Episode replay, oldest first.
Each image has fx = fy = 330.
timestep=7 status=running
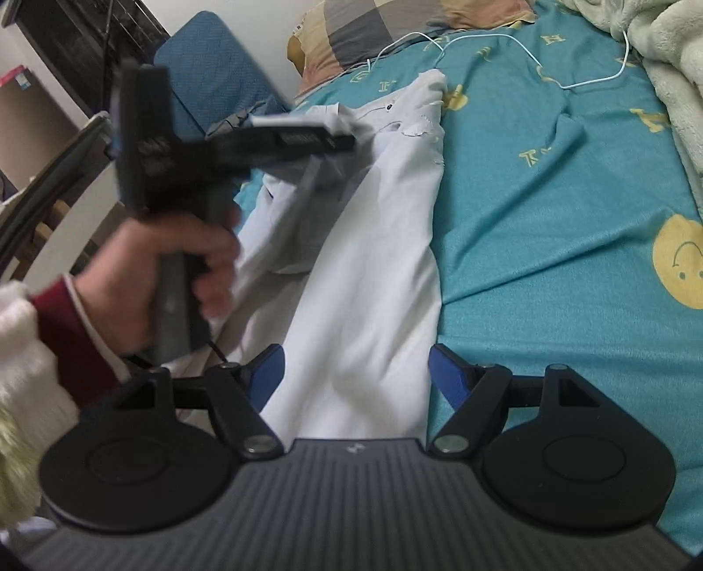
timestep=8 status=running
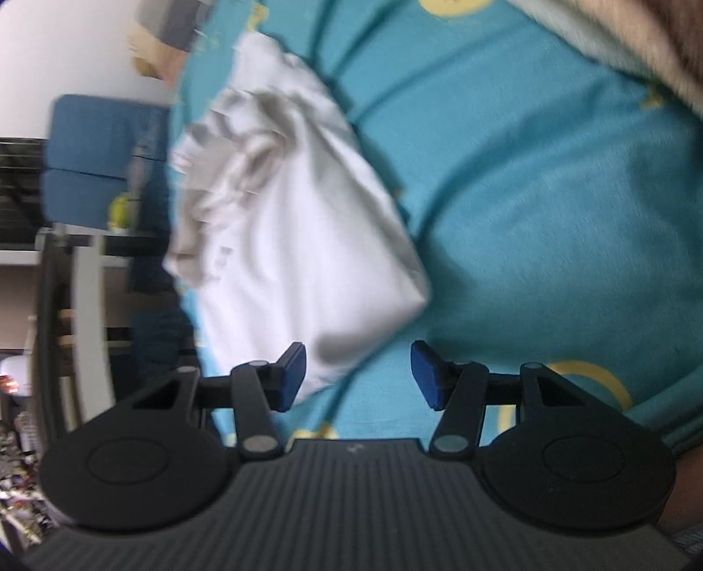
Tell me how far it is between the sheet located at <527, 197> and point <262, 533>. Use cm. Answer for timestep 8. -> 14.6
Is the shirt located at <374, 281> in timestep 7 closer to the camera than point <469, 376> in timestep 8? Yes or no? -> no
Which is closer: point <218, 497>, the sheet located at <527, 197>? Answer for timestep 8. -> point <218, 497>
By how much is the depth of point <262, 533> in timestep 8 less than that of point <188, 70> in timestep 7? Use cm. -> 99.6
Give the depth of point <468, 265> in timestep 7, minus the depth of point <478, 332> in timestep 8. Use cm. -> 6.9
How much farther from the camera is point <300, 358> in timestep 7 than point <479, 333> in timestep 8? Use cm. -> 3.8
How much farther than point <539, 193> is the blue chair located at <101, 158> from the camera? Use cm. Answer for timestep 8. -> 92.8
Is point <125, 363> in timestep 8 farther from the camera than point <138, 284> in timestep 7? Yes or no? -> yes
